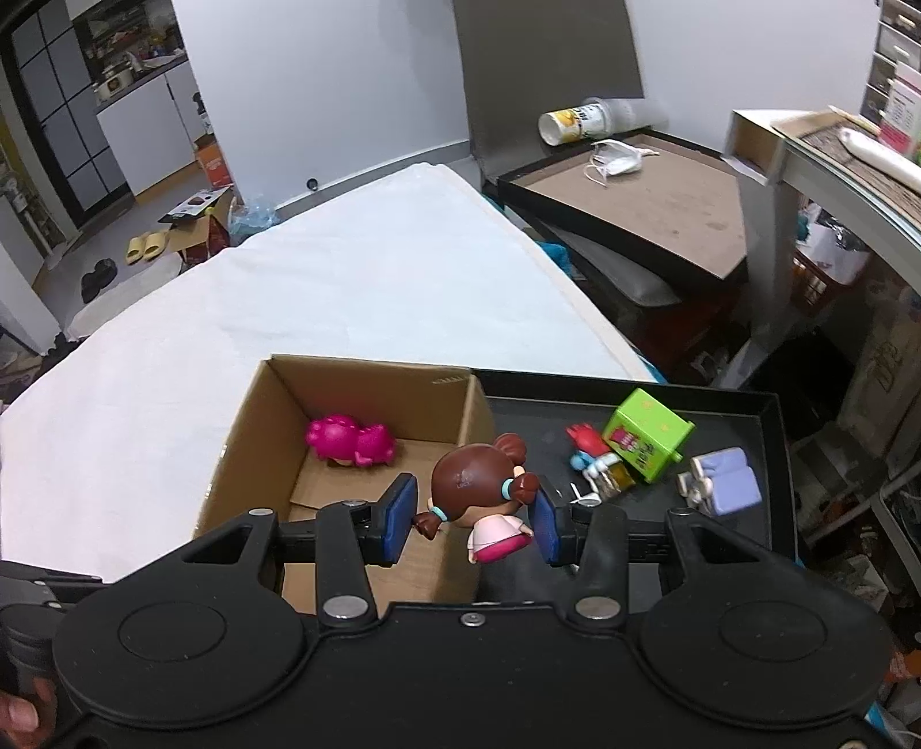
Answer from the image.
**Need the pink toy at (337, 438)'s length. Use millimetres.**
It's 65 millimeters long.

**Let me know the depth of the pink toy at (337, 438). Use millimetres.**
It's 291 millimeters away.

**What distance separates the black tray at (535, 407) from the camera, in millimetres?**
It's about 335 millimeters away.

